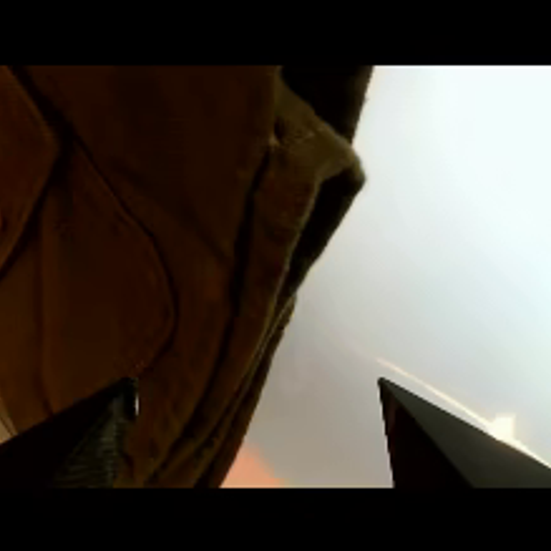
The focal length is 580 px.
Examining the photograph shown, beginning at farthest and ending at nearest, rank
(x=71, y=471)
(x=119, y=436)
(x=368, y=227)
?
1. (x=368, y=227)
2. (x=119, y=436)
3. (x=71, y=471)

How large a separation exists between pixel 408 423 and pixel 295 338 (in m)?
0.088

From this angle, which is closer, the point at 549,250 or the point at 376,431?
the point at 549,250

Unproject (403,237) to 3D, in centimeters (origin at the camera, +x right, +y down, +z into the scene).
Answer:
(4.0, -1.2, 18.4)

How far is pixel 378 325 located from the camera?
7.74 inches

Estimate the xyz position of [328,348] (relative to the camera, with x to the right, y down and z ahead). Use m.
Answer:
(0.020, 0.027, 0.215)

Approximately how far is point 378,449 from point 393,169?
0.324 feet

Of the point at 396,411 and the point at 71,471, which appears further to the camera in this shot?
the point at 396,411

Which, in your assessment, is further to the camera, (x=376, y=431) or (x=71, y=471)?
(x=376, y=431)

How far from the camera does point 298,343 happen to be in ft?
0.739

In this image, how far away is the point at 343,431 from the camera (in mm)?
218

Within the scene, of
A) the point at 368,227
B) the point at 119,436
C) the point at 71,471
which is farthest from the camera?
the point at 368,227

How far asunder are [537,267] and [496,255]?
0.035 ft

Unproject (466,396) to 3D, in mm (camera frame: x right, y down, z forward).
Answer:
(58, 37, 179)

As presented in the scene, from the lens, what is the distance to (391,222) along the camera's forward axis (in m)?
0.186

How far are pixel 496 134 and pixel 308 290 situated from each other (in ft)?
0.277

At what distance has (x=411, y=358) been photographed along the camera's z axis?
0.625 feet

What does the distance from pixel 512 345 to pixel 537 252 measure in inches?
1.07

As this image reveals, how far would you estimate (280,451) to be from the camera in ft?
0.804

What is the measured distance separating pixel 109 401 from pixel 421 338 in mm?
100

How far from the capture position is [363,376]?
0.206m

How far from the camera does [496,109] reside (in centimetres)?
15.9

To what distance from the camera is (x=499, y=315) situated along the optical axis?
16.7 centimetres
